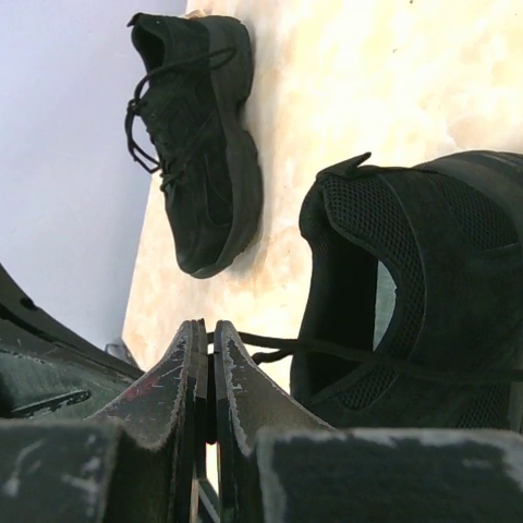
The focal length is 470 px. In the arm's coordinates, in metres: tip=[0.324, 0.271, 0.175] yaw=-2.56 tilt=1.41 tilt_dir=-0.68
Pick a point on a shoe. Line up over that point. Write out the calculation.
Shoe: pixel (462, 247)
Going straight down, the gripper lands at: (366, 348)
Error right in the picture: about 0.037 m
Error up in the picture: about 0.031 m
Picture right, in the arm's axes = (cos(yaw), sin(yaw)) = (cos(-2.56), sin(-2.56)) = (-0.836, -0.549)
Picture up, in the arm's axes = (-sin(yaw), cos(yaw)) = (0.549, -0.836)
Move = error right * picture right + error up * picture up = 0.037 * (-0.836, -0.549) + 0.031 * (0.549, -0.836) = (-0.014, -0.046) m
New position = tip + move = (0.324, 0.271) + (-0.014, -0.046) = (0.310, 0.225) m
Length of the move = sqrt((-0.014)^2 + (-0.046)^2) = 0.048 m
Already lined up (within 0.02 m)? 0.048 >= 0.02, so no
